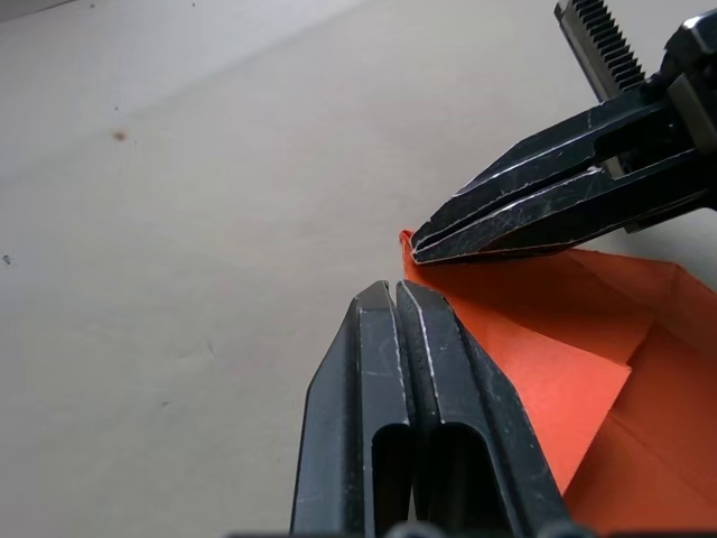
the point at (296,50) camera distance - 0.18 metres
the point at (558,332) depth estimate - 0.12 metres
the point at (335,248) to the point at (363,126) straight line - 0.06 metres
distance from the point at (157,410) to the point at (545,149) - 0.11 metres
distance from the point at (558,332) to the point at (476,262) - 0.03 metres
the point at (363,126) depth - 0.16 metres
